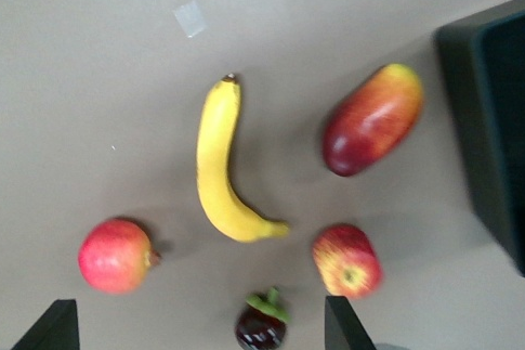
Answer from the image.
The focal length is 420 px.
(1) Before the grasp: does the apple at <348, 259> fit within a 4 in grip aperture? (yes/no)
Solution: yes
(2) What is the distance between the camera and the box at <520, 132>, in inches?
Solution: about 17.3 in
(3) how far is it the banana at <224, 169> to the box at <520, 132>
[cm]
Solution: about 31.5 cm
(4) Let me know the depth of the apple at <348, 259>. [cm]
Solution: about 42.6 cm
